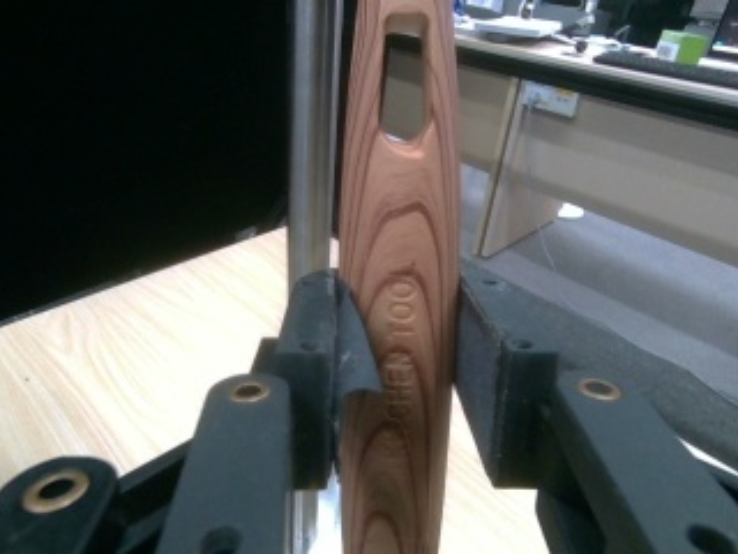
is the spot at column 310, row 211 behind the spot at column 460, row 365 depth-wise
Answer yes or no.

Yes.

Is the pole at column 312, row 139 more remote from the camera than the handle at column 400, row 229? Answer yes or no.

Yes.

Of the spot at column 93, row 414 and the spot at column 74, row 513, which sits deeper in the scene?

That would be the spot at column 93, row 414.

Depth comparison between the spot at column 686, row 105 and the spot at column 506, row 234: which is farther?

The spot at column 506, row 234, I'd say.

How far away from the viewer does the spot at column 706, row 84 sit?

Looks like 141.6 centimetres.

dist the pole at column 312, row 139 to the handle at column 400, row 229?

Estimated: 12.4 centimetres.

